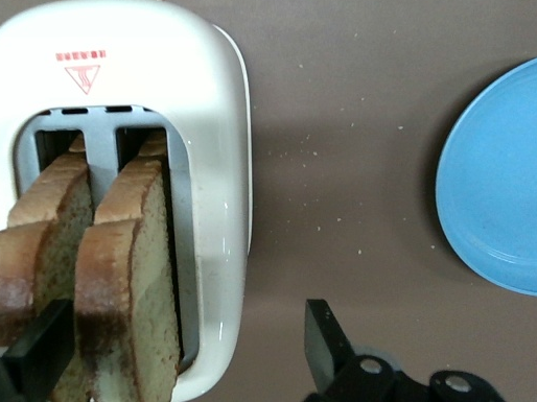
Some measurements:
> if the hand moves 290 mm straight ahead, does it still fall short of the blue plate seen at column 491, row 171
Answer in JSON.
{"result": false}
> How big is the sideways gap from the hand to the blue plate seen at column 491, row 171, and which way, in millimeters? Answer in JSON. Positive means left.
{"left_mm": -234}
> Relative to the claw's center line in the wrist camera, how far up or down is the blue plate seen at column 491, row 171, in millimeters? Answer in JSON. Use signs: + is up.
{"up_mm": 35}
